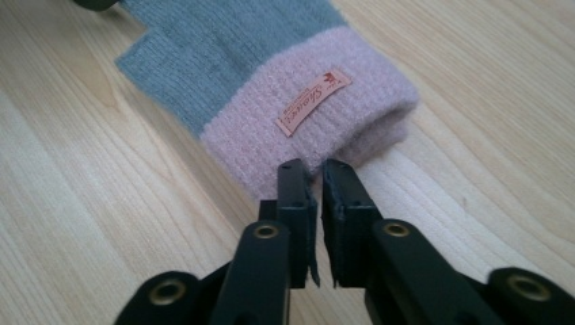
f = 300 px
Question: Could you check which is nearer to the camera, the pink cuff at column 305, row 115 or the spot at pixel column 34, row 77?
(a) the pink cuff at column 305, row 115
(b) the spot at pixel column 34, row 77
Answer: (a)

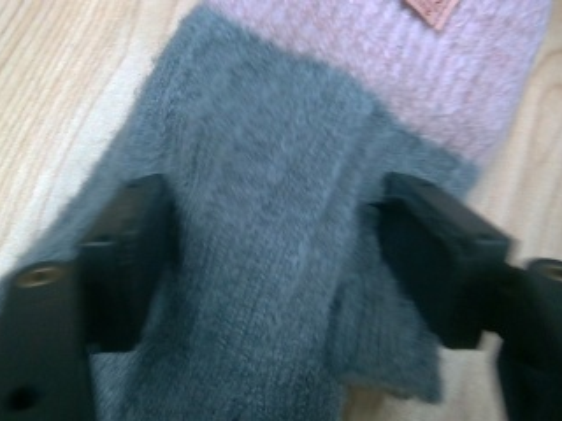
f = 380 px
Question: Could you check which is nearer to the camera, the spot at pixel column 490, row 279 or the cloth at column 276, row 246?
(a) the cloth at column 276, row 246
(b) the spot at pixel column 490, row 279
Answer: (b)

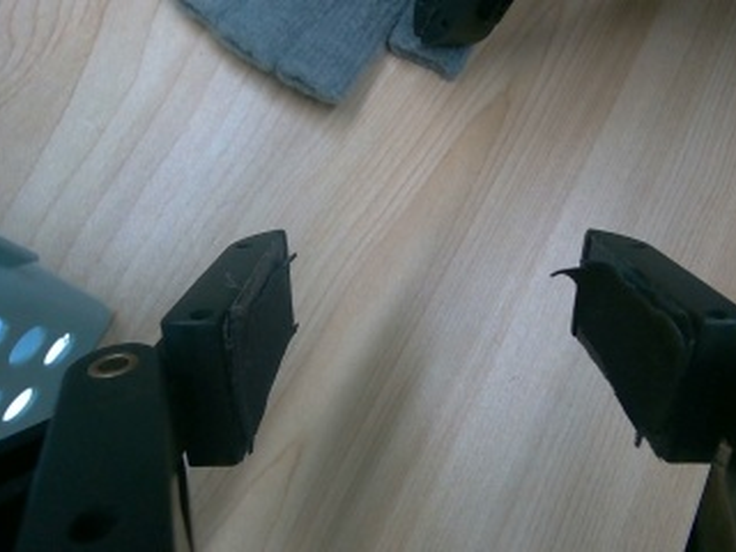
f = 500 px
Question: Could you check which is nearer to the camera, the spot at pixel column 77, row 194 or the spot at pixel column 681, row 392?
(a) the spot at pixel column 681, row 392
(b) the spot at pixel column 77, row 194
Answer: (a)

